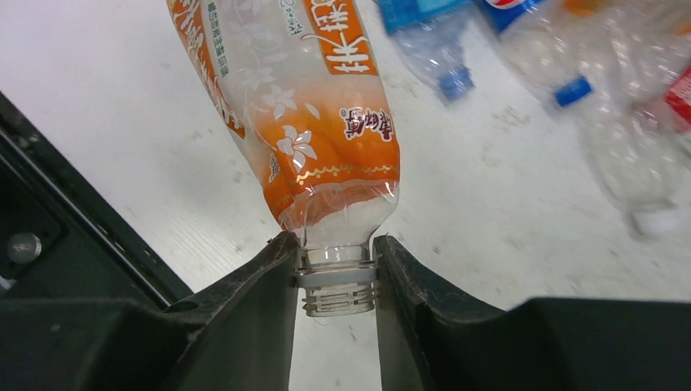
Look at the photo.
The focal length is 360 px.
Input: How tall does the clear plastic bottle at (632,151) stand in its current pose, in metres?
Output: 0.041 meters
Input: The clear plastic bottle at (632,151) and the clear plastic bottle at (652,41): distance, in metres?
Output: 0.102 meters
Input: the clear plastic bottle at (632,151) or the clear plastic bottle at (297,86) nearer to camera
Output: the clear plastic bottle at (297,86)
